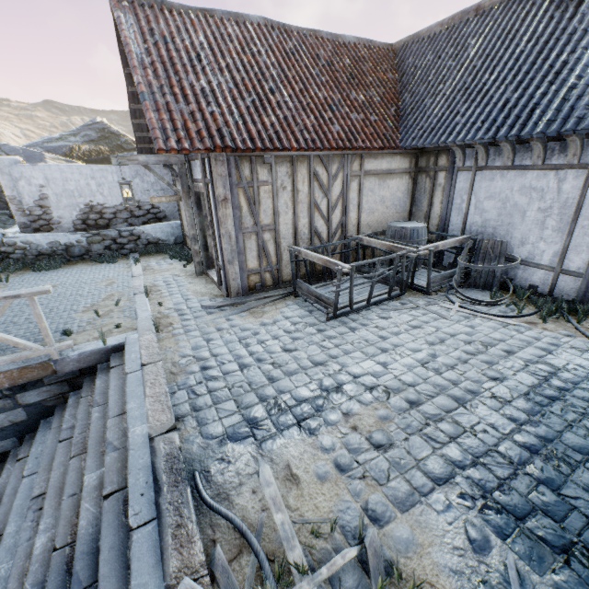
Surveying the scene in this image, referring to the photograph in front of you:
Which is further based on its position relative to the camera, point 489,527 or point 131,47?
point 131,47

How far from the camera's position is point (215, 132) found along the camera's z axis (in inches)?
207

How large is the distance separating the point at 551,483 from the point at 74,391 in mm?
6455

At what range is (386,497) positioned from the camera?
252 centimetres

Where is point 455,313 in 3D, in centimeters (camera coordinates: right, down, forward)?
(301, 35, 552)

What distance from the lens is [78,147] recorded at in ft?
68.4

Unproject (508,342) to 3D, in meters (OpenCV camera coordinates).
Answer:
(3.32, 0.75, 4.57)

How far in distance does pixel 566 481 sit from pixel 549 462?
183 millimetres

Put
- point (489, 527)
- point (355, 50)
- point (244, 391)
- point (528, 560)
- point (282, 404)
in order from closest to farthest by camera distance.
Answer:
point (528, 560) < point (489, 527) < point (282, 404) < point (244, 391) < point (355, 50)

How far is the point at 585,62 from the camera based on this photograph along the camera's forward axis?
15.0ft

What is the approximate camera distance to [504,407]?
133 inches

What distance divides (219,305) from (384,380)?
3579 millimetres

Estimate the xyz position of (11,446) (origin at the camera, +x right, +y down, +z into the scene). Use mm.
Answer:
(-4628, 2491, 4816)

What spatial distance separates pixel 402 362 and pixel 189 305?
14.5ft

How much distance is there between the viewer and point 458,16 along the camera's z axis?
7.43 m

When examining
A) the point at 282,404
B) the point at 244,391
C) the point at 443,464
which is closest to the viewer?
the point at 443,464

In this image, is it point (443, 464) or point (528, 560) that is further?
point (443, 464)

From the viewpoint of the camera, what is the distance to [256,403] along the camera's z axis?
3.59 m

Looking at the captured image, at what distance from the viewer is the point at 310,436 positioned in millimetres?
3115

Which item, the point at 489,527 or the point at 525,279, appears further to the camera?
the point at 525,279

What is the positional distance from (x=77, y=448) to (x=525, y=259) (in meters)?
8.23

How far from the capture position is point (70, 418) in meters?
4.44

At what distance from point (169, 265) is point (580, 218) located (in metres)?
9.66
